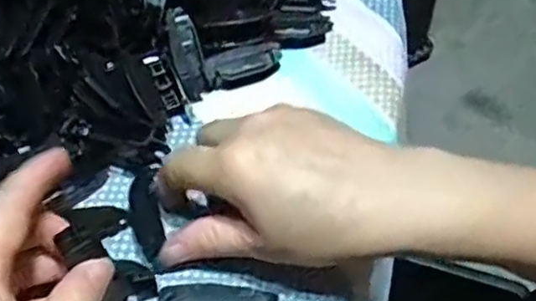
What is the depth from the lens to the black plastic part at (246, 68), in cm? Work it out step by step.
Edges: (206, 75), (280, 55)
Physical size across the view ≈ 4.6 cm
Size in pixels = √((280 - 206)² + (75 - 55)²) = 77 px
Focal length ≈ 650 px
Depth = focal length · physical size / size in pixels = 650 · 4.6 / 77 = 38.8 cm
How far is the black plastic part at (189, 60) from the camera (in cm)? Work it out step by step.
Edges: (175, 7), (198, 99)
Physical size across the view ≈ 5.5 cm
Size in pixels = √((198 - 175)² + (99 - 7)²) = 95 px
Depth = focal length · physical size / size in pixels = 650 · 5.5 / 95 = 37.6 cm
